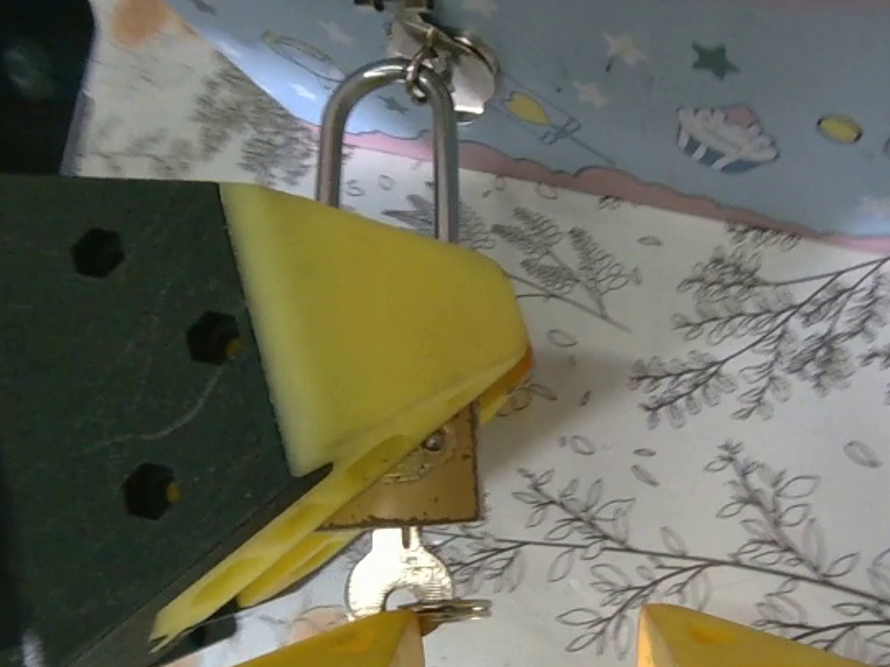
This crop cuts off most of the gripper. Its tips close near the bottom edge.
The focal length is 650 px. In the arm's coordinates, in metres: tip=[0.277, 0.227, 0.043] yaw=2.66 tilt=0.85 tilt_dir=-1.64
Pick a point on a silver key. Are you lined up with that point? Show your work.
Silver key: at (398, 564)
Going straight down, the gripper lands at: (597, 631)
Error right in the image ~ -0.023 m
Error up in the image ~ 0.012 m
Image right, in the arm's axes = (cos(yaw), sin(yaw)) = (cos(2.66), sin(2.66)) = (-0.886, 0.463)
Image up, in the arm's axes = (-sin(yaw), cos(yaw)) = (-0.463, -0.886)
Move = error right * image right + error up * image up = -0.023 * (-0.886, 0.463) + 0.012 * (-0.463, -0.886) = (0.015, -0.021) m
New position = tip + move = (0.277, 0.227) + (0.015, -0.021) = (0.292, 0.206) m
Length of the move = sqrt(0.015**2 + (-0.021)**2) = 0.026 m
Lined up (within 0.02 m)? 0.026 >= 0.02, so no
